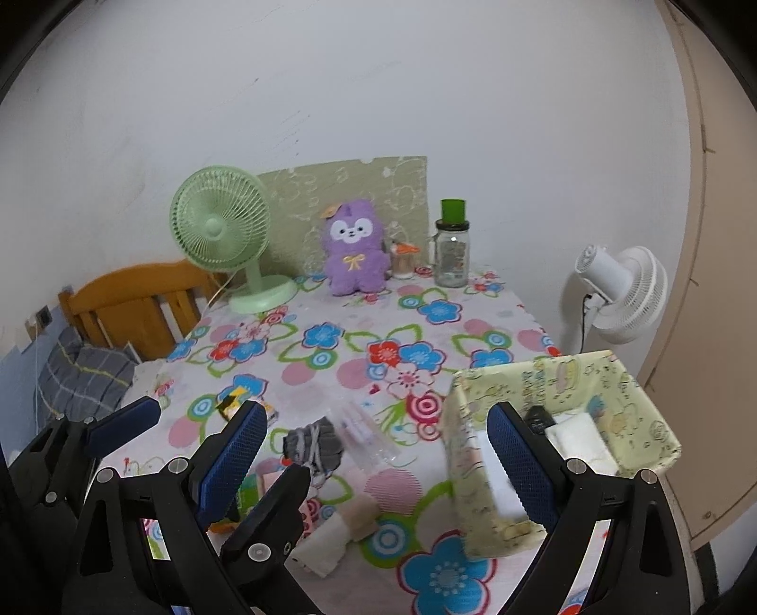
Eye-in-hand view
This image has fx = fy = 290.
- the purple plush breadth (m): 0.126
